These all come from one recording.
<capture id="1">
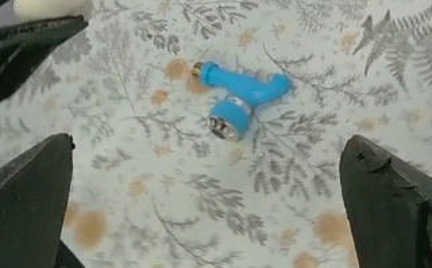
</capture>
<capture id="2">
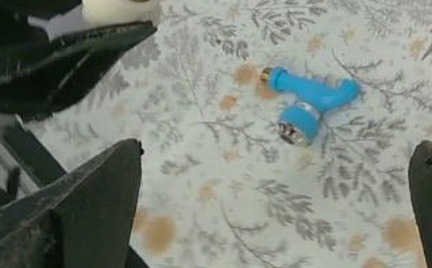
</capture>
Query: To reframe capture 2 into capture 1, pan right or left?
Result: Right.
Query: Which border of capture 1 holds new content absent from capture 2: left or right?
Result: Right.
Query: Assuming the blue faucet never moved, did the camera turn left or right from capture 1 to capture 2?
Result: Left.
